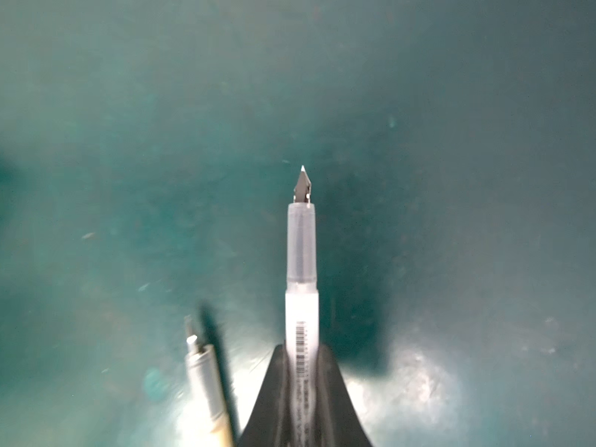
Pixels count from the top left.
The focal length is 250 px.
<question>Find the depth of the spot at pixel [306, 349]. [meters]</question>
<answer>I'd say 0.084 m.</answer>
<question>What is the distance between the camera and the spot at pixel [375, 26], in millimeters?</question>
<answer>About 101 mm from the camera.</answer>
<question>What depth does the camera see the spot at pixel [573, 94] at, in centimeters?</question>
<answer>It's roughly 9.2 cm from the lens.</answer>
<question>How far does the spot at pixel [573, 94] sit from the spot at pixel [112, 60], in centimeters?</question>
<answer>Roughly 19.6 cm.</answer>
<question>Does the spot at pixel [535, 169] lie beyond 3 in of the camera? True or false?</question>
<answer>true</answer>
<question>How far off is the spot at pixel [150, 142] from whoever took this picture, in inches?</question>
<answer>4.6 in, roughly.</answer>
